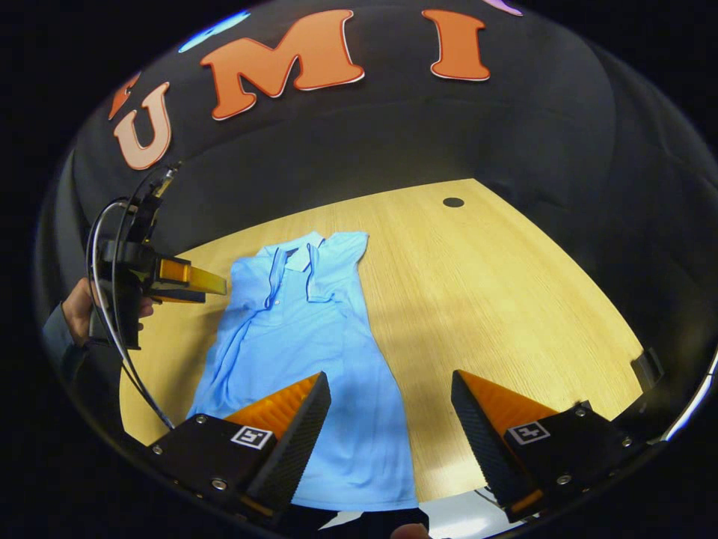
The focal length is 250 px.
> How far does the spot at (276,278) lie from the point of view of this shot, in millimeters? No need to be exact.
430 millimetres.
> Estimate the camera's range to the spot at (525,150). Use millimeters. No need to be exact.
456 millimetres.
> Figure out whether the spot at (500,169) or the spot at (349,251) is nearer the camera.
The spot at (349,251).
